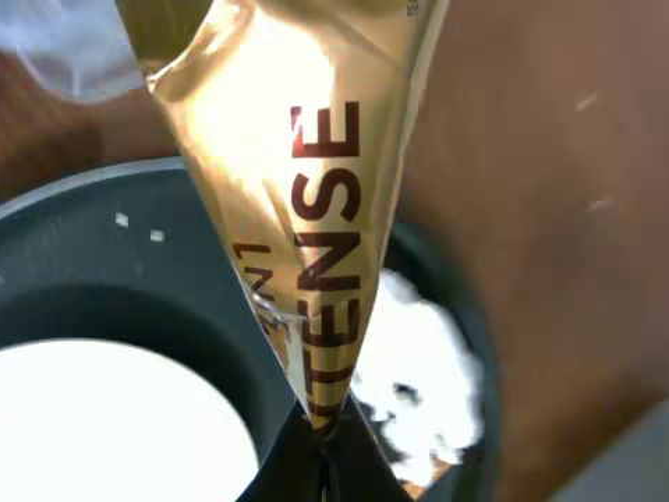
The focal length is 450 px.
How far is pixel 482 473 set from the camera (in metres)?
0.309

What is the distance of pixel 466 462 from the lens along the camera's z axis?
30.3 cm

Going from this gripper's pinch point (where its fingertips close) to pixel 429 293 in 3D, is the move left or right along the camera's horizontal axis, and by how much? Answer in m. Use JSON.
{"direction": "right", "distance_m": 0.059}

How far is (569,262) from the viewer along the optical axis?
1.017ft

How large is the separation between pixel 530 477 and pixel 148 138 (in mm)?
344

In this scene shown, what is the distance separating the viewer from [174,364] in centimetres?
23.7

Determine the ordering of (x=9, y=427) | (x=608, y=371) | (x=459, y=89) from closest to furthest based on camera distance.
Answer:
(x=9, y=427)
(x=459, y=89)
(x=608, y=371)

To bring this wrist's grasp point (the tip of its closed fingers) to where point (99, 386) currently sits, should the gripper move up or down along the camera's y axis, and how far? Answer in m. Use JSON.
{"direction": "down", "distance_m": 0.035}

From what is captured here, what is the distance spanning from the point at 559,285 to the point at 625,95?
0.434 feet

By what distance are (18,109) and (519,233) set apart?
284mm

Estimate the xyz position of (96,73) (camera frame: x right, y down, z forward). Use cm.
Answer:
(-11.1, -8.3, 20.8)

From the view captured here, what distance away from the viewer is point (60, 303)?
0.710 feet

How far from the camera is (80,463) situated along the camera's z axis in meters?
0.229

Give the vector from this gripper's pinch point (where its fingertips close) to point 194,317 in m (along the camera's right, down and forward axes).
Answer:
(-0.071, 0.000, 0.139)

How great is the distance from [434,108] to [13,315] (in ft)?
0.802

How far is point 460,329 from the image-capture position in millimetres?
282

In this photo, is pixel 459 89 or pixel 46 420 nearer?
pixel 46 420

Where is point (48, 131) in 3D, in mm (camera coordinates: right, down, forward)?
(-134, -56, 209)

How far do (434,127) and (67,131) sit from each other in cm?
19.2

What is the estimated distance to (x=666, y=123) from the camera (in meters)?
0.313

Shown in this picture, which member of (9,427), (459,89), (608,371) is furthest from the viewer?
(608,371)

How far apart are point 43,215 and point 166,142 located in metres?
0.066

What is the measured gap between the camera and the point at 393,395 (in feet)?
0.860

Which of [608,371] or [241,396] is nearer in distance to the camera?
[241,396]

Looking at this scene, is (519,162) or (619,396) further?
(619,396)

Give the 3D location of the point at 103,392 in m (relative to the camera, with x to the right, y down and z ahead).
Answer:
(-0.118, 0.072, 0.229)

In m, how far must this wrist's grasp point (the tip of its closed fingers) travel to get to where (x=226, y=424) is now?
0.173
